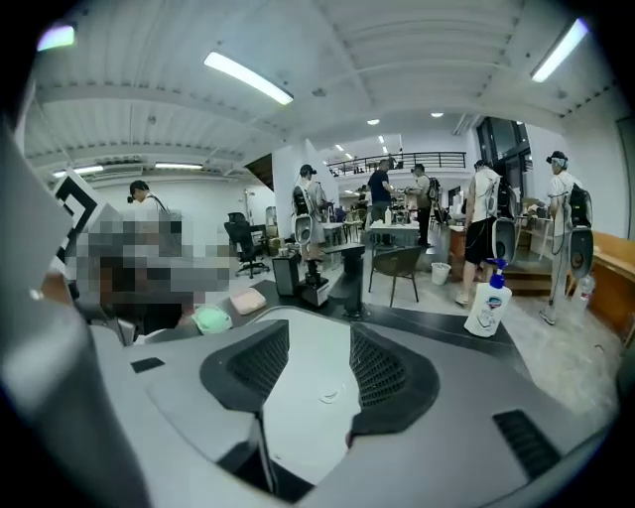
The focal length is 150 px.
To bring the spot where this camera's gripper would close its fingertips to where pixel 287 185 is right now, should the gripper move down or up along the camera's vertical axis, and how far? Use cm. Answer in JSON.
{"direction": "up", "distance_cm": 162.5}

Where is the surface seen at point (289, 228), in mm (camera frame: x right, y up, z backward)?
(-810, 535, -3839)

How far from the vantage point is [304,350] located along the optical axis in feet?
0.927

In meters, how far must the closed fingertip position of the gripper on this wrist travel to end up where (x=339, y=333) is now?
0.266

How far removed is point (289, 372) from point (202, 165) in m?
4.685

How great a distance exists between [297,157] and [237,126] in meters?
1.350

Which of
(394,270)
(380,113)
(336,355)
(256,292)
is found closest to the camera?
(336,355)

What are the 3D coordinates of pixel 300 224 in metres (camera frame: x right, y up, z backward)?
(-0.320, 0.388, -2.342)

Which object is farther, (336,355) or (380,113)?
(380,113)

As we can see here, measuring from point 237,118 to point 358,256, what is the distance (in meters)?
3.021

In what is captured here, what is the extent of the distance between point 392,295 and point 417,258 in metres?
0.447

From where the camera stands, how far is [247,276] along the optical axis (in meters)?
2.549

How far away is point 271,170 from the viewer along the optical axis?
417.6cm

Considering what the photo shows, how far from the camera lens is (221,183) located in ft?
14.823

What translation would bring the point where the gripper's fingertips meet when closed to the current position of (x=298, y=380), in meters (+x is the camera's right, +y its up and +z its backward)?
(-0.032, -0.178, -0.107)

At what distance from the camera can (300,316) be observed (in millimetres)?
392

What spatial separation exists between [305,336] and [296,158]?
10.569 feet

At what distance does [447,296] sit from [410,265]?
764mm

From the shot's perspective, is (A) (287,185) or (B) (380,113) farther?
(A) (287,185)

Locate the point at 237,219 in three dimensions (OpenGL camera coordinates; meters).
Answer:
(-1.323, 0.472, -2.206)

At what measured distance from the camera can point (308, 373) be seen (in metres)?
0.229

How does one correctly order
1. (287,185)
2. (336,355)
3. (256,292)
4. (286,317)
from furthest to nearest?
(287,185)
(256,292)
(286,317)
(336,355)

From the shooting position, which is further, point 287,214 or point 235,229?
point 287,214

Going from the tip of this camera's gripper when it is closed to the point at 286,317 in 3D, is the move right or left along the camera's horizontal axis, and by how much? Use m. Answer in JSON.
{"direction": "left", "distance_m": 0.087}

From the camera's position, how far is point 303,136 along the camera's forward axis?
8.593ft

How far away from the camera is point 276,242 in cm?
381.0

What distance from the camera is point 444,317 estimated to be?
296mm
